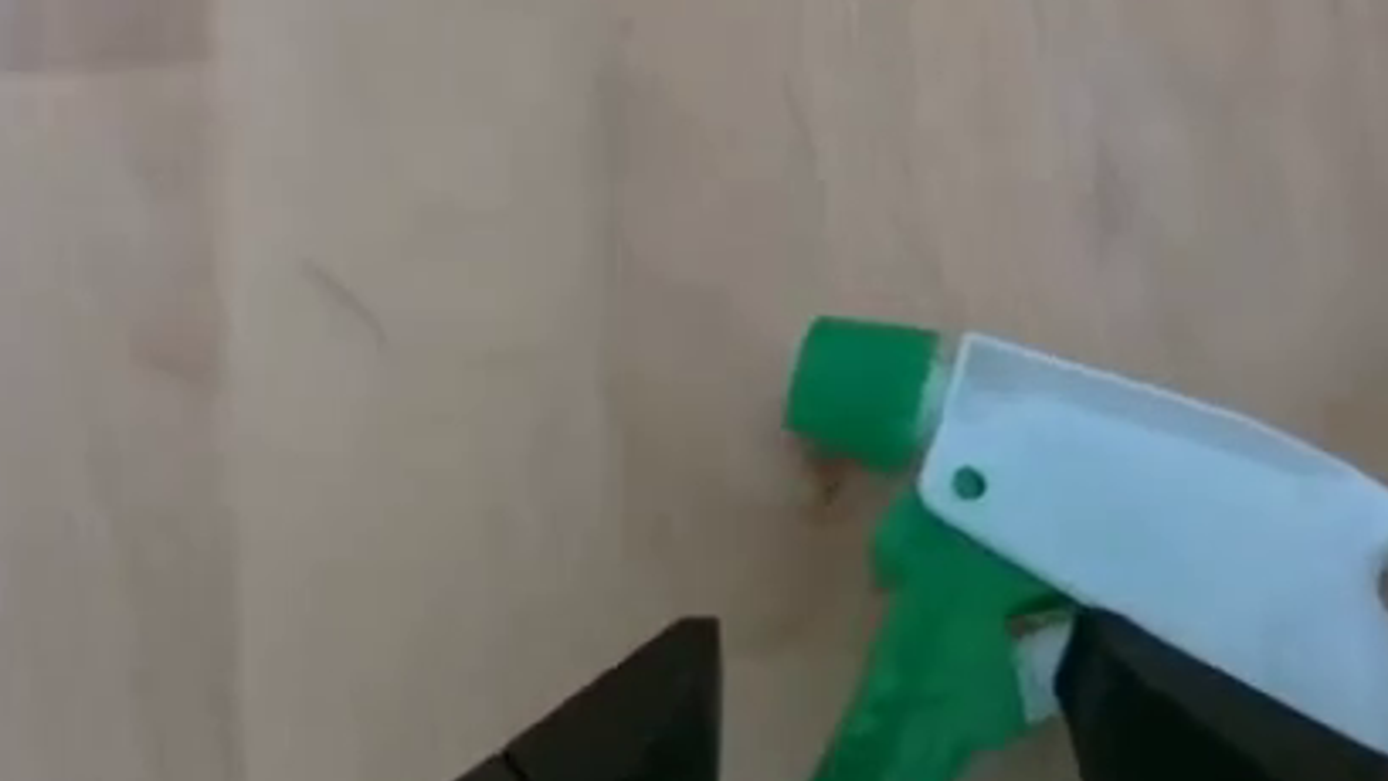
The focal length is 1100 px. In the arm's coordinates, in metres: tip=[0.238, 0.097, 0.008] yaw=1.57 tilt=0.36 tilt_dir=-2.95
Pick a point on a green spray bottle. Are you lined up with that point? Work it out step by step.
Green spray bottle: pixel (1158, 589)
Spot straight below the gripper: (891, 657)
Offset right in the image: about 0.025 m
Offset up in the image: about 0.007 m
Image right, in the arm's axes = (cos(yaw), sin(yaw)) = (cos(1.57), sin(1.57)) = (0.001, 1.000)
Image up, in the arm's axes = (-sin(yaw), cos(yaw)) = (-1.000, 0.001)
Move = offset right * image right + offset up * image up = 0.025 * (0.001, 1.000) + 0.007 * (-1.000, 0.001) = (-0.007, 0.025) m
Target = tip + move = (0.238, 0.097) + (-0.007, 0.025) = (0.231, 0.122) m
Length of the move = sqrt((-0.007)^2 + 0.025^2) = 0.026 m
Lined up (within 0.02 m)? 0.026 >= 0.02, so no
